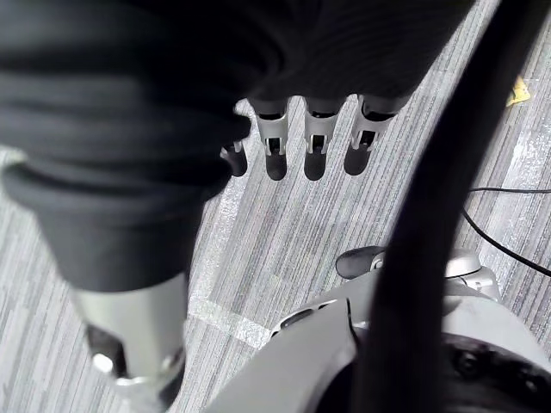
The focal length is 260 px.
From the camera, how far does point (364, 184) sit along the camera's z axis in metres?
0.59

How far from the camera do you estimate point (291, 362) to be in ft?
0.27

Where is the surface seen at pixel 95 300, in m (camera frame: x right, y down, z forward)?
(-0.045, 0.022, 0.068)

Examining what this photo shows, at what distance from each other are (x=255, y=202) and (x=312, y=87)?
1.914ft

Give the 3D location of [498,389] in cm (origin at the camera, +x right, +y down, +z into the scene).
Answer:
(6.6, 5.0, 7.4)

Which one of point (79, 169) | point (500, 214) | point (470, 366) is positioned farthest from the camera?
point (500, 214)

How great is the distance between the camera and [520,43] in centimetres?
6.7

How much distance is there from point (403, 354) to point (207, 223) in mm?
676

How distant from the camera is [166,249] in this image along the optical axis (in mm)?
67

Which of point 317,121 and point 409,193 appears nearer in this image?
point 409,193

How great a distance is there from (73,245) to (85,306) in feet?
0.06

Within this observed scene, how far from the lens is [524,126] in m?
0.54

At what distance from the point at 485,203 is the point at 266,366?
0.66 meters

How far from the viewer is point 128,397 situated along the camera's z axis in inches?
2.86

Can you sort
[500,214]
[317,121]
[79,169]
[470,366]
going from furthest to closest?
1. [500,214]
2. [317,121]
3. [470,366]
4. [79,169]

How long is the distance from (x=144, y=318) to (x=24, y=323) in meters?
1.18

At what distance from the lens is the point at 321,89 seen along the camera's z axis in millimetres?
87

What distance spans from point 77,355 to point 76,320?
0.10 metres

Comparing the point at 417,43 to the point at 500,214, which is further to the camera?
the point at 500,214

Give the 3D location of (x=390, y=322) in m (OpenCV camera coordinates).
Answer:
(0.032, 0.028, 0.068)

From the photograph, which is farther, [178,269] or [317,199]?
[317,199]

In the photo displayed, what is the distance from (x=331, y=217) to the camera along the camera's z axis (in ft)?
1.98

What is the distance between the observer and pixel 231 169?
70 millimetres
